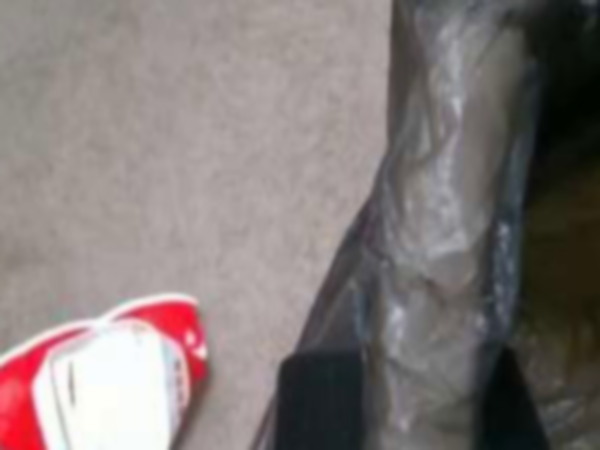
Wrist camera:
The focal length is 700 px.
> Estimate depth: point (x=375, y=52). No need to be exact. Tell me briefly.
81 cm from the camera.
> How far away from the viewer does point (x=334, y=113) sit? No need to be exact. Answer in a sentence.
The depth is 74 cm.
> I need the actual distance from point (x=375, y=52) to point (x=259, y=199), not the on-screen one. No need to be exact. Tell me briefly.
About 23 cm.
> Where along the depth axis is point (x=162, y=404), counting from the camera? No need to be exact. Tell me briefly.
48 cm, roughly.
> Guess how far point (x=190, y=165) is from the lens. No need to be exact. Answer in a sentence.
The camera is 68 cm from point (x=190, y=165).
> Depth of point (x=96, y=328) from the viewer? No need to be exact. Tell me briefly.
51 cm from the camera.
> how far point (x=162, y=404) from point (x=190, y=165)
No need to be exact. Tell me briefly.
Somewhere around 24 cm.
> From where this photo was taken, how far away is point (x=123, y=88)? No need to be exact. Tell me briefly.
Depth: 75 cm.
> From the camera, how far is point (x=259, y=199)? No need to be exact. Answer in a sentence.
It's roughly 65 cm from the lens.
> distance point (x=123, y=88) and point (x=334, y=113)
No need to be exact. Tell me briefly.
22 cm or so.
